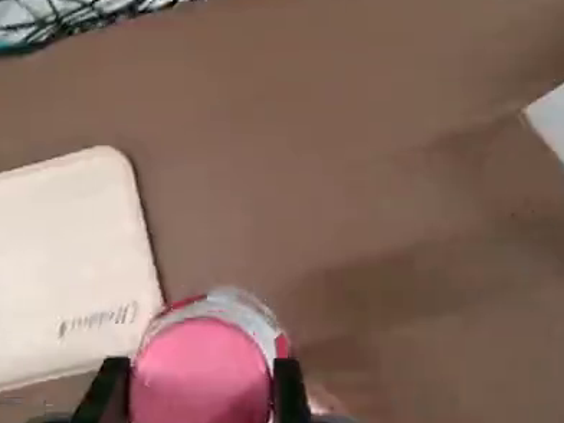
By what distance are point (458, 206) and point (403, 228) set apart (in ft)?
0.192

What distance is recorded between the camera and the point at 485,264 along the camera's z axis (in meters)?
0.569

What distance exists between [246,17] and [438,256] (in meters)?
0.318

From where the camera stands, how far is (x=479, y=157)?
1.899ft

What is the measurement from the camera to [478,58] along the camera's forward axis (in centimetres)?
58.8

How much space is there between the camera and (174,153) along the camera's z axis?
58.1 centimetres

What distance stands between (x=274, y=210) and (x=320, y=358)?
0.508 feet

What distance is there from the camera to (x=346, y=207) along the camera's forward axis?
22.64 inches

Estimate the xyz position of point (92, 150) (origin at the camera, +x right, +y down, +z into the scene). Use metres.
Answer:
(-0.201, -0.065, 0.576)

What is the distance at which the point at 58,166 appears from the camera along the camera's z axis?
0.575 m

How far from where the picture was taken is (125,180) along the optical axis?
573 mm

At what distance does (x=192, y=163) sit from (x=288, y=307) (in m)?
0.178

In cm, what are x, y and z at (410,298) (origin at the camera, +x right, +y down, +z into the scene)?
(12.6, 8.6, 56.6)

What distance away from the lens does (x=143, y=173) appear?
57.9 centimetres

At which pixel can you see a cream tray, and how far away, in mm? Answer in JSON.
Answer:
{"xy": [16, 269], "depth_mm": 567}
